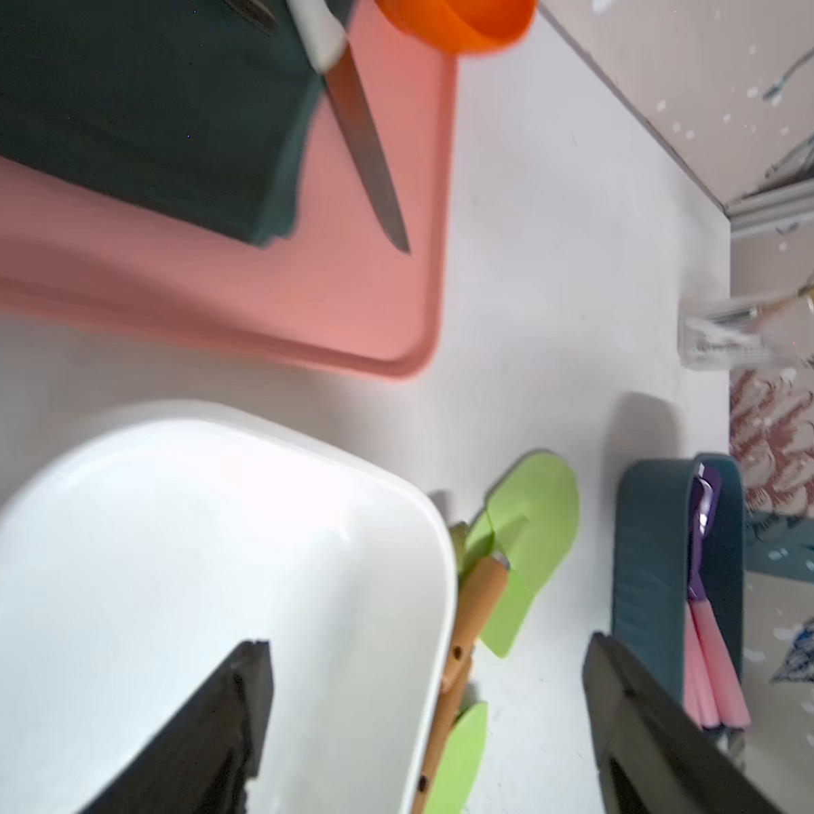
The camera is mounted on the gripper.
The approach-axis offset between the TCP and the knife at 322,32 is twenty centimetres.
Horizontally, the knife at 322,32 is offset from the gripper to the left.
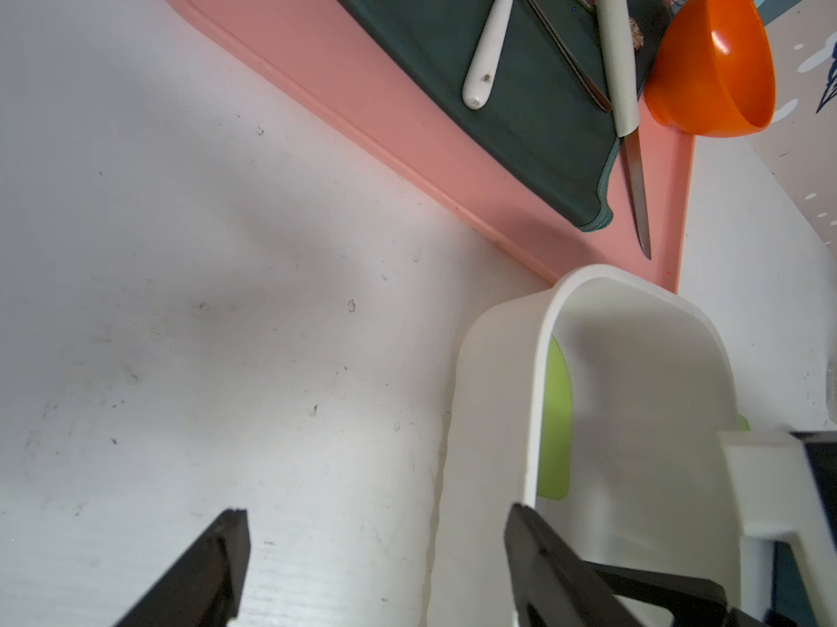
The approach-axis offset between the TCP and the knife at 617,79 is twenty-five centimetres.
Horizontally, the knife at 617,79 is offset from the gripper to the right.
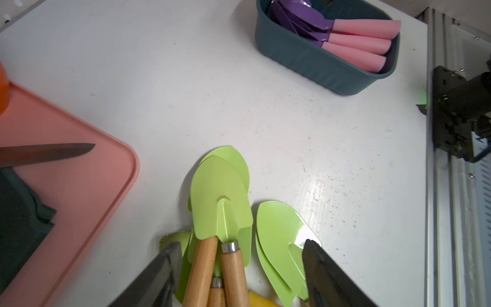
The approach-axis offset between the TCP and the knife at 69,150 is thirteen centimetres.
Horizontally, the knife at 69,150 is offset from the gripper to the left.
